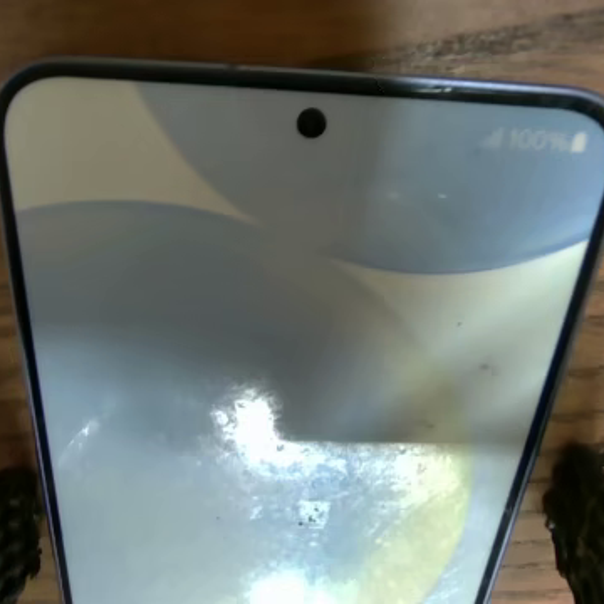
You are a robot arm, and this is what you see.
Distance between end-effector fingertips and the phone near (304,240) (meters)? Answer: 0.047
